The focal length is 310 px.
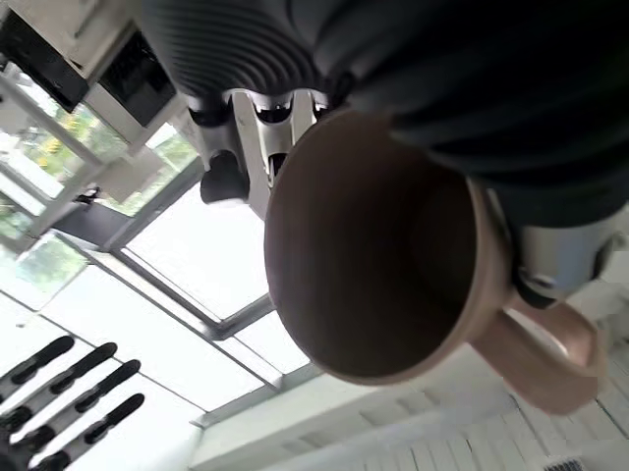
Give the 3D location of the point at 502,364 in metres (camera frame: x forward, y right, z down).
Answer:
(0.098, 0.058, 0.035)

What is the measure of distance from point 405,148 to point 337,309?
7.2 cm

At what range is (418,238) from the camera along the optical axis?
15.8 centimetres

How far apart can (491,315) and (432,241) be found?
0.222ft

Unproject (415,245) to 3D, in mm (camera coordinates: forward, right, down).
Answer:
(159, 50, -4)

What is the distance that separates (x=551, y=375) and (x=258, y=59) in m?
0.119

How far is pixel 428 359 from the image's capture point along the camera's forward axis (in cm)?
8.7

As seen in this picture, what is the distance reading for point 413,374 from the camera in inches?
3.59

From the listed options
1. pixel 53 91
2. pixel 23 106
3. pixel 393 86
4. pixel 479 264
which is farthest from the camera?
pixel 23 106

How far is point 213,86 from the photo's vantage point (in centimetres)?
8.3

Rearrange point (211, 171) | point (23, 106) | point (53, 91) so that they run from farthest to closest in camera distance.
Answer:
point (23, 106), point (53, 91), point (211, 171)

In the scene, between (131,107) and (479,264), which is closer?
(479,264)

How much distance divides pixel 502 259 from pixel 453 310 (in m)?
0.075

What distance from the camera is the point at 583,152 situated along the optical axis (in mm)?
46

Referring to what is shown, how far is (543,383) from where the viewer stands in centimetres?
9.3

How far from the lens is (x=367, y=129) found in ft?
0.339

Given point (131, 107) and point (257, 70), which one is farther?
point (131, 107)

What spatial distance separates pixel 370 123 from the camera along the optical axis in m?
0.100

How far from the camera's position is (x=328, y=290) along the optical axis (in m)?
0.137

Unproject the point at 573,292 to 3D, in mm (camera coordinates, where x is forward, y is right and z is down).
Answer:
(80, 67, 10)

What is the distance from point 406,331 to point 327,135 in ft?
0.278

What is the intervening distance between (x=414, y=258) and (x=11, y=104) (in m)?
1.622
